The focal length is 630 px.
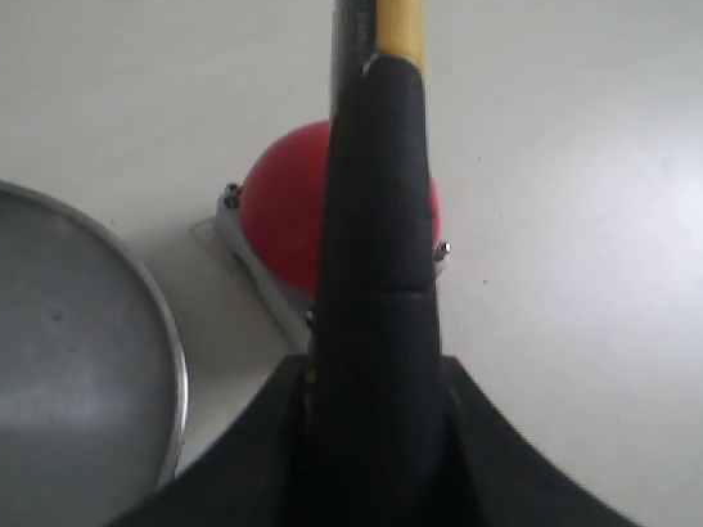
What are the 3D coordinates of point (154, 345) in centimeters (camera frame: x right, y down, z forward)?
(-7.9, 3.3, 26.1)

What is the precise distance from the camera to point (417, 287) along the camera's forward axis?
3.63 inches

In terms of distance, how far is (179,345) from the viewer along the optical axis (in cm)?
26.0

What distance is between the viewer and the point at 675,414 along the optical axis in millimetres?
327

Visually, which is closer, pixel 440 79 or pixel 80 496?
pixel 80 496

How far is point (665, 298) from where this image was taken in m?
0.36

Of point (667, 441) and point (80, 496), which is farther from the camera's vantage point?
point (667, 441)

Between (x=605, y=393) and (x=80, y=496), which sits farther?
(x=605, y=393)

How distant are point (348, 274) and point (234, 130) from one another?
10.40 inches

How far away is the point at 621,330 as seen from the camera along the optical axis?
1.129ft

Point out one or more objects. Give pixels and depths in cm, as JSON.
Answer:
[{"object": "red button", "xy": [282, 215], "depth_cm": 25.6}]

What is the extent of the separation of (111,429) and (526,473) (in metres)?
0.21

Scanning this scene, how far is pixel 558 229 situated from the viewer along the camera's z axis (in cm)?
36.8

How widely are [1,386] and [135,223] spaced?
8.8 centimetres

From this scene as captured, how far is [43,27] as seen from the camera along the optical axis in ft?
1.11

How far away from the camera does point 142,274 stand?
0.884 feet

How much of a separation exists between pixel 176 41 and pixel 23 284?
16.7 cm

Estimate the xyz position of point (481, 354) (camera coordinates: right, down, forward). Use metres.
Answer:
(0.064, 0.045, 0.313)
